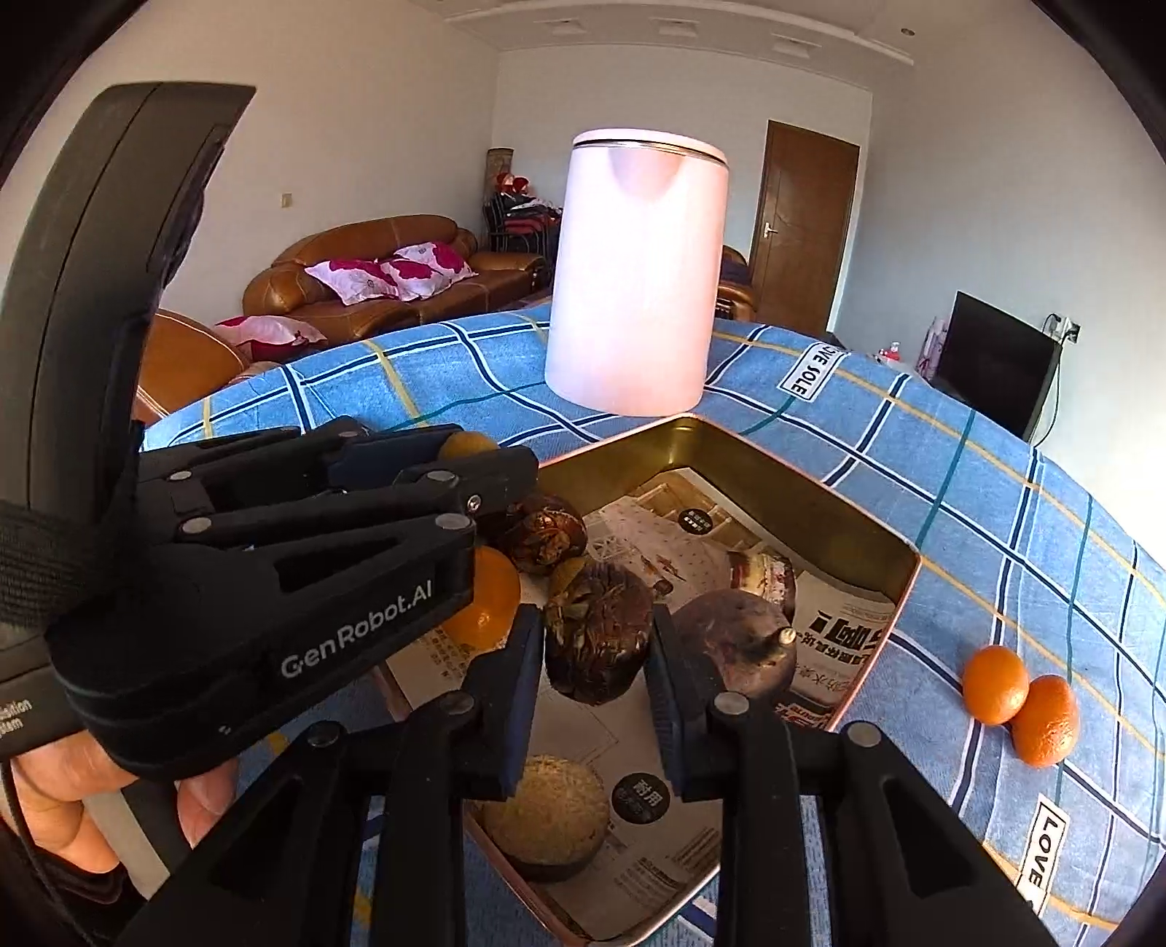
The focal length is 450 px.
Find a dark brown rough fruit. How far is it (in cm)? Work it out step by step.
Pixel: (601, 619)
Opposite edges: (547, 630), (648, 637)
Span in the image = sqrt((648 - 547)^2 + (637 - 630)^2) = 101 px
True span: about 2.3 cm
Depth = focal length * true span / span in the image = 450 * 2.3 / 101 = 10.2 cm
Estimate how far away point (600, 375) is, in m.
0.325
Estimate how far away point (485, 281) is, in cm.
261.8
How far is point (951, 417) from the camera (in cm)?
29.3
